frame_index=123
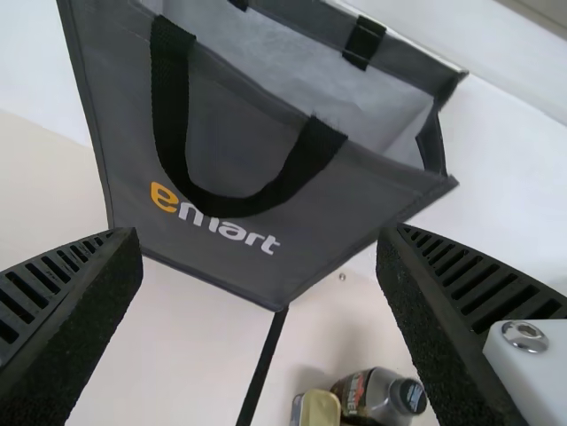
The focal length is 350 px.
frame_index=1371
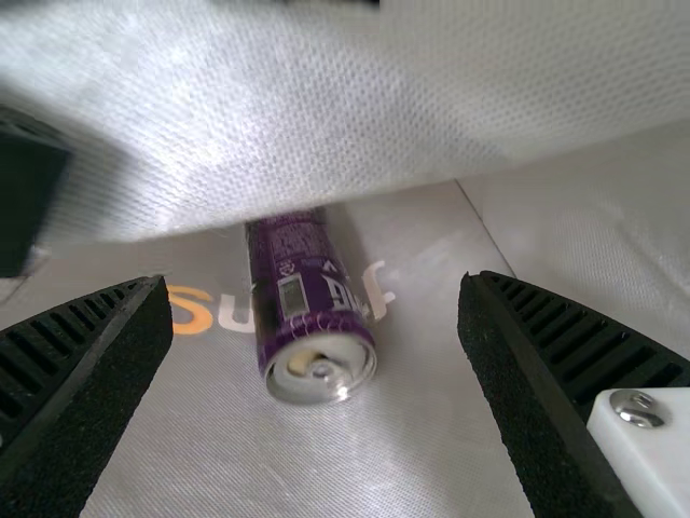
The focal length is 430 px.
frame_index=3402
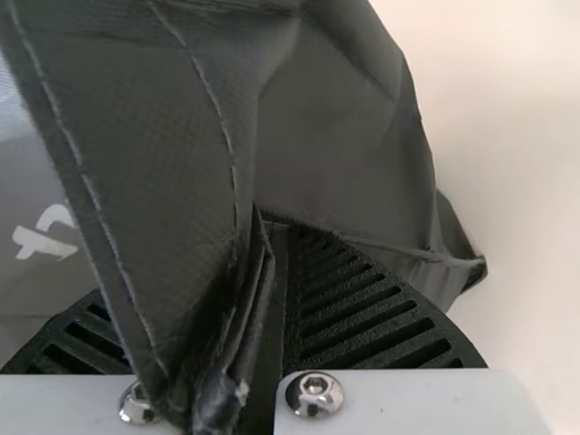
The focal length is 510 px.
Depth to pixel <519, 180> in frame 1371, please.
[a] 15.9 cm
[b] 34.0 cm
b
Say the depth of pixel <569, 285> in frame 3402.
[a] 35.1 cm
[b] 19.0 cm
a
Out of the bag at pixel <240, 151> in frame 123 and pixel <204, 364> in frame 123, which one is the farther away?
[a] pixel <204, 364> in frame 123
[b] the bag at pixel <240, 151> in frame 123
a
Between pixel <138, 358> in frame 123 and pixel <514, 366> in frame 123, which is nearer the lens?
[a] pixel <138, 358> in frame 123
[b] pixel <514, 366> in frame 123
b
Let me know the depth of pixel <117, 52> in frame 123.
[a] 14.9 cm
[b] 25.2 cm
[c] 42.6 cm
b
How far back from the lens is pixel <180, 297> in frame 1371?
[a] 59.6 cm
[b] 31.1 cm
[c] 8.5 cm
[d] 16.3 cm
b
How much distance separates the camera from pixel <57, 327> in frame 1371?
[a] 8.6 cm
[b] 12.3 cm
a
